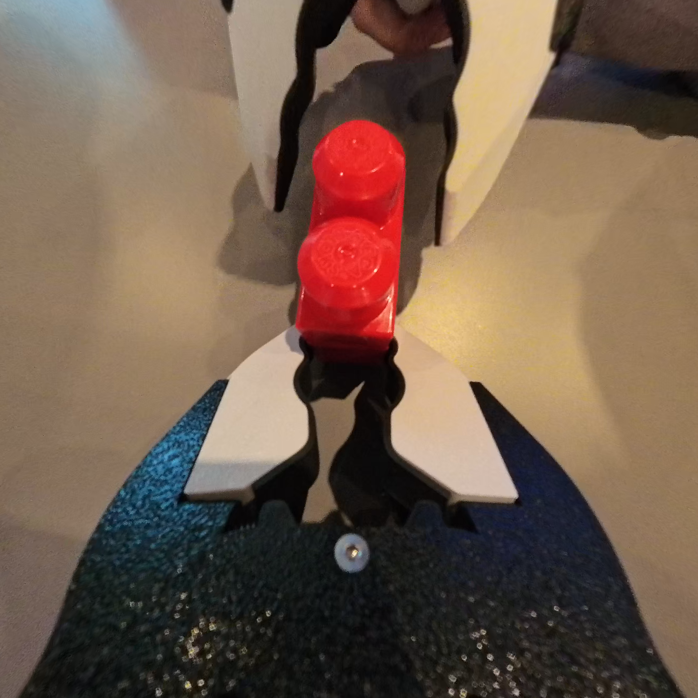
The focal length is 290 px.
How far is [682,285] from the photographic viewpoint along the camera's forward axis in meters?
0.154

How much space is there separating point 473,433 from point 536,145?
193 millimetres

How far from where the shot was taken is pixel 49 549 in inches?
5.09

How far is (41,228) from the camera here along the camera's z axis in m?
0.166

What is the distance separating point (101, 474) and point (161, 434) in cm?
3.1

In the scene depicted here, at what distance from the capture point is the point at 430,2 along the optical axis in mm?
125

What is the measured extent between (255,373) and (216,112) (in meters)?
0.187

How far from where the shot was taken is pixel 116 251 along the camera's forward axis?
0.534 feet

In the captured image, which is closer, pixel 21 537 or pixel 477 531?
pixel 477 531

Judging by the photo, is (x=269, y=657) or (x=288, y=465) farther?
(x=288, y=465)

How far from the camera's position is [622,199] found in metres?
0.166

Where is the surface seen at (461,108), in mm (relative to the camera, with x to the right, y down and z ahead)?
(34, -72, 88)

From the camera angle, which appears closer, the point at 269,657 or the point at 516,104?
the point at 269,657

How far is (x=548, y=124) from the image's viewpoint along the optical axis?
0.179 metres

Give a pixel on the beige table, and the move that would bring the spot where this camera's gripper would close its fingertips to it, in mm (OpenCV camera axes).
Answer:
[113, 264], offset (-130, -38, 17)

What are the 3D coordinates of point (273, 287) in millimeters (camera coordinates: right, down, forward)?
(-40, -33, 157)

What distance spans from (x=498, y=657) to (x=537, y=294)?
15.6 centimetres

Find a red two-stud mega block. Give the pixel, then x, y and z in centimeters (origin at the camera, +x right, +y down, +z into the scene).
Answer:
[351, 234], at (0.1, -3.0, 7.8)

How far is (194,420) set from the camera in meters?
0.079
